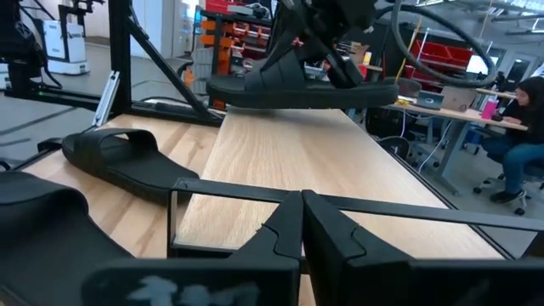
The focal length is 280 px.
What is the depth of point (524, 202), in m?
2.40
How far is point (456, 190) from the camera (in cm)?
253.1
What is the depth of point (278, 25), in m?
0.34
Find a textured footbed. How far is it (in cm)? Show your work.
Location: (372, 94)
Edge pixels: (207, 90), (396, 98)
Apparent span = sqrt((396 - 207)^2 + (98 - 90)^2) = 189 px
Physical span: about 25.3 cm
Distance from the camera = focal length * physical span / apparent span = 280 * 25.3 / 189 = 37.5 cm
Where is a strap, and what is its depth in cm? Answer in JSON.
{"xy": [87, 151], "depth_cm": 41.8}
